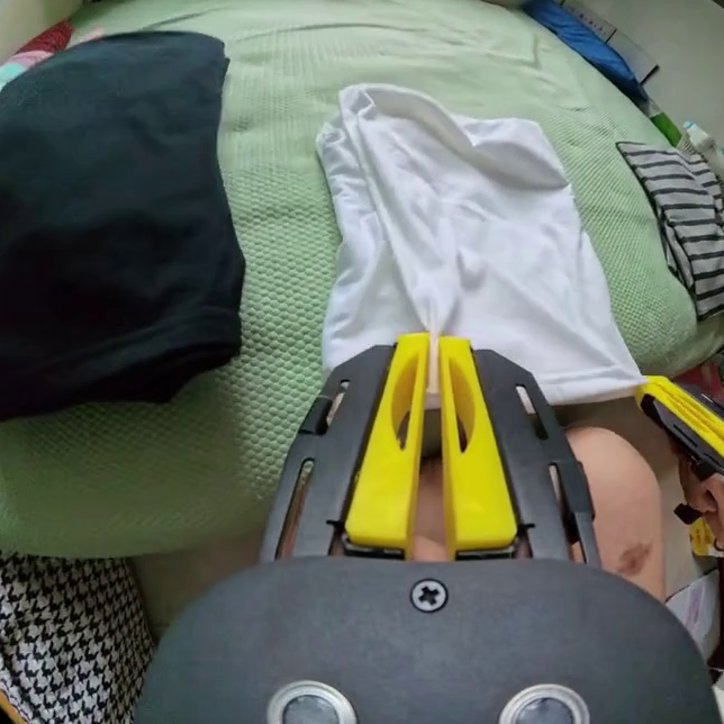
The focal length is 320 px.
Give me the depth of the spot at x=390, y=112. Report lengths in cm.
27.4 centimetres.

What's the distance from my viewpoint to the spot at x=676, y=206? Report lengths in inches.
12.8 inches.

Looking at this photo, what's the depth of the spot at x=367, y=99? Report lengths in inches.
10.4 inches.

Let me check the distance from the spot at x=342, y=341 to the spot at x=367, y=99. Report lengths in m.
0.260 metres.

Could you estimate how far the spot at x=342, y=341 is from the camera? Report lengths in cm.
22.4 centimetres.

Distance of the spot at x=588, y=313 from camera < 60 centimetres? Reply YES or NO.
YES.

